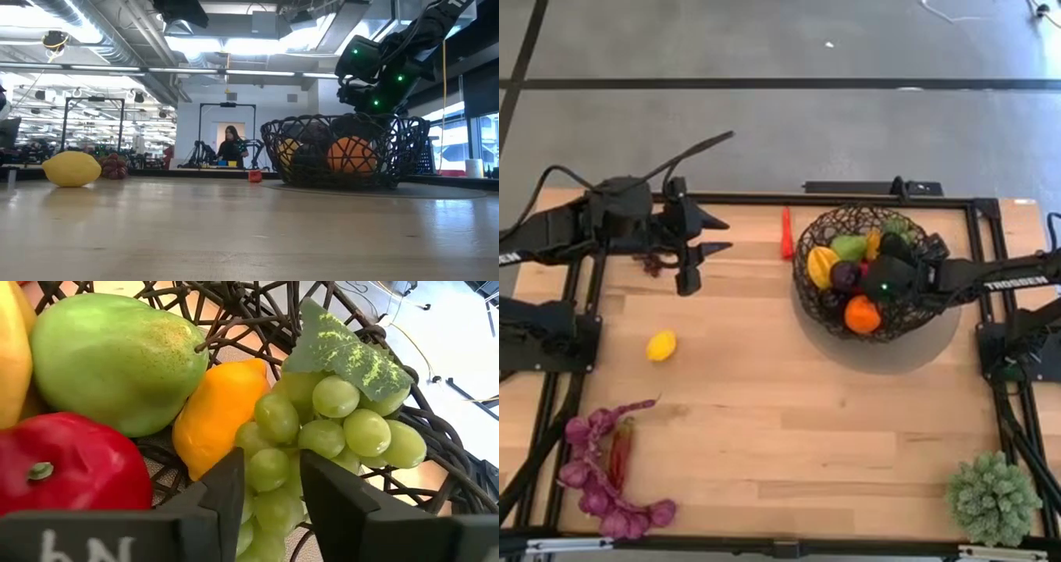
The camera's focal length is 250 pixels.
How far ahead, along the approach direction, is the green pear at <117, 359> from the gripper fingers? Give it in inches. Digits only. 0.5
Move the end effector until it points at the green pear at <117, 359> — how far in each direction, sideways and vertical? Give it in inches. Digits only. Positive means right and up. -2.6, 1.7
